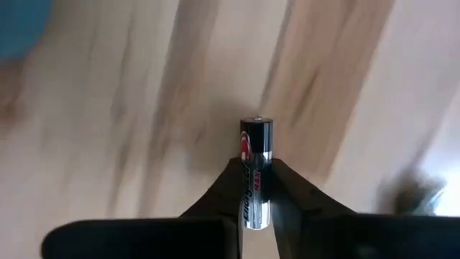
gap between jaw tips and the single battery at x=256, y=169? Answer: approx. 1.7 centimeters
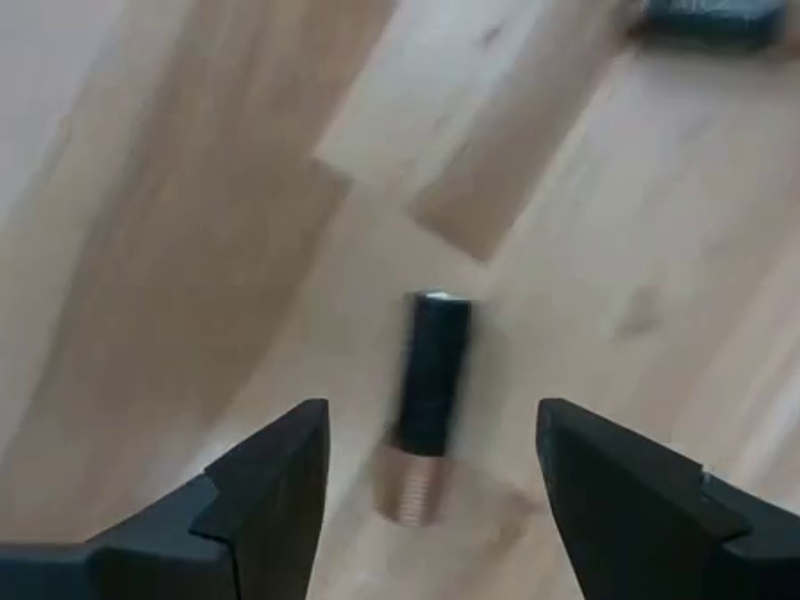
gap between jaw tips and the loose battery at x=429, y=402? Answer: approx. 1.2 centimeters
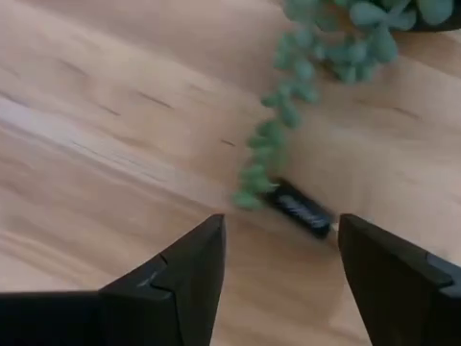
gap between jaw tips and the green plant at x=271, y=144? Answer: approx. 5.3 centimeters
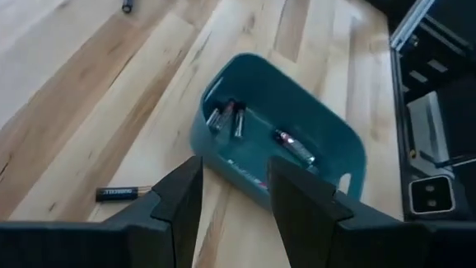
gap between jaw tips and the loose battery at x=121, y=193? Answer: approx. 12.8 centimeters
